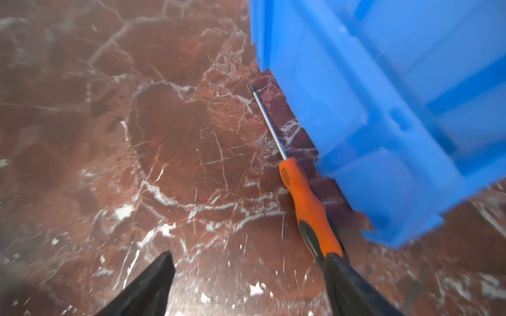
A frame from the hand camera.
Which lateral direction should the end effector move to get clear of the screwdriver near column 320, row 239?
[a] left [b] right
a
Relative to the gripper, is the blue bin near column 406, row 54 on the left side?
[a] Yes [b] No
b
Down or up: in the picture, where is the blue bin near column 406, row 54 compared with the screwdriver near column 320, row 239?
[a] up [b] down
a
